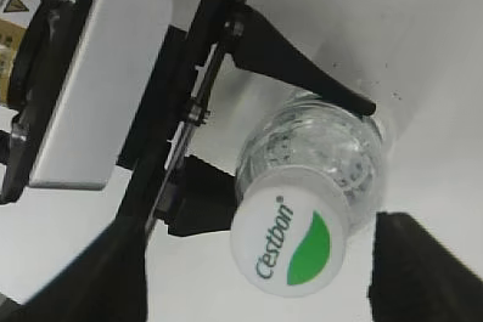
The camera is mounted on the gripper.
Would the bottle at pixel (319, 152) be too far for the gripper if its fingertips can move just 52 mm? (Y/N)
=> Y
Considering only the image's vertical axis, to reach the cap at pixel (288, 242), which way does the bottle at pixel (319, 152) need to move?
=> down
